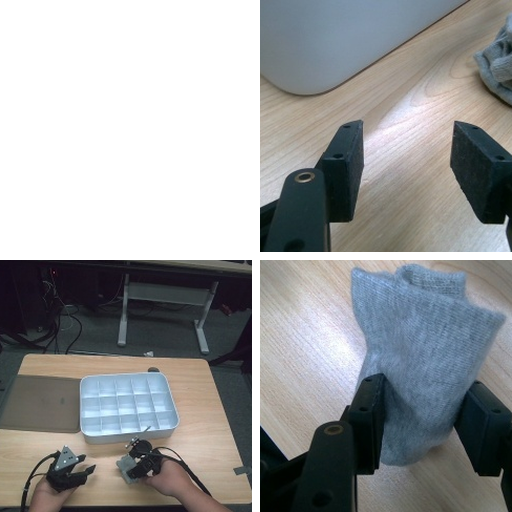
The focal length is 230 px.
Quick one: the rolled grey sock at <425, 360> nearer the lens than pixel <278, 398>? (Y/N)
Y

How far away does pixel <371, 404> sit from the point where this was shot? Tell me briefly.
Maybe 74 mm.

Estimate the true distance between pixel <278, 398> and the rolled grey sock at <425, 360>. Tell me briefly.
Best guess: 105 mm.

Which is closer: pixel <469, 487>, pixel <280, 324>? Tell me briefly.
I'd say pixel <469, 487>.

Can you measure pixel <371, 404> to pixel <346, 273>? Tell me briefly.
Roughly 89 mm.

If I'm looking through this camera, how far away is pixel <397, 493>? Tell me briefly.
128 mm or so.

Please tell me the depth of pixel <346, 273> as seen from the camera. Tell me briefly.
It's about 128 mm away.

